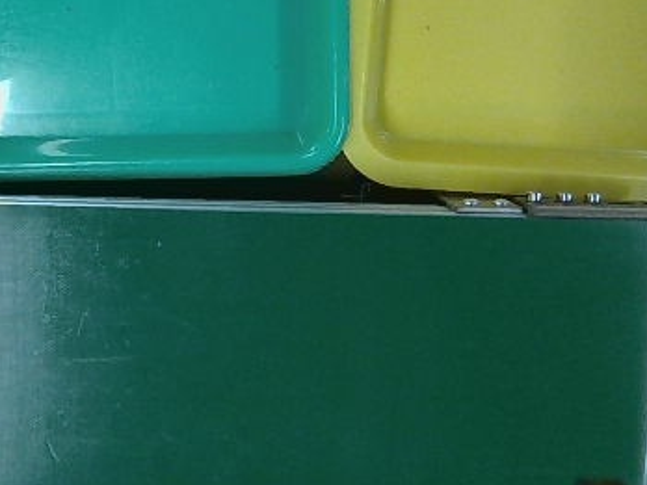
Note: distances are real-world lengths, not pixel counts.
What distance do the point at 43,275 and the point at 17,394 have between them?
0.208 feet

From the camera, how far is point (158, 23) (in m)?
0.46

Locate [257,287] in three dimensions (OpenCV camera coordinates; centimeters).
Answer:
(-3.3, 2.2, 42.4)

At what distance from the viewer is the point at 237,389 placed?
43.4 cm

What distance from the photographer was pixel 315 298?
428 millimetres

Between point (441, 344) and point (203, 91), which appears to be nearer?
point (441, 344)

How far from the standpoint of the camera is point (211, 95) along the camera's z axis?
46.7cm

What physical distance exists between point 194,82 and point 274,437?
192mm

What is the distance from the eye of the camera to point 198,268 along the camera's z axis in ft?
1.38

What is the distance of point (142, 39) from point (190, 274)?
0.14 meters

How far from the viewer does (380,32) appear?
463 millimetres

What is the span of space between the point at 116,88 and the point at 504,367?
0.25 m

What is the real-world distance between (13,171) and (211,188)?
0.11 m

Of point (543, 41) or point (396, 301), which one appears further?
point (543, 41)

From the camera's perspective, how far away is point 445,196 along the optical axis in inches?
18.64

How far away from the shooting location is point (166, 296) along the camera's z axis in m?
0.42

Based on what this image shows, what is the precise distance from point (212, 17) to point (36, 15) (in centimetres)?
9.6

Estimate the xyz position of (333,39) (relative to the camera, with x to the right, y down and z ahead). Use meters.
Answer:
(0.005, -0.104, 0.439)

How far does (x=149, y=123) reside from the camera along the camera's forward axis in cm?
46.8

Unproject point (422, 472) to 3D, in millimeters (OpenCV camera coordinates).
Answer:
(49, 116, 451)
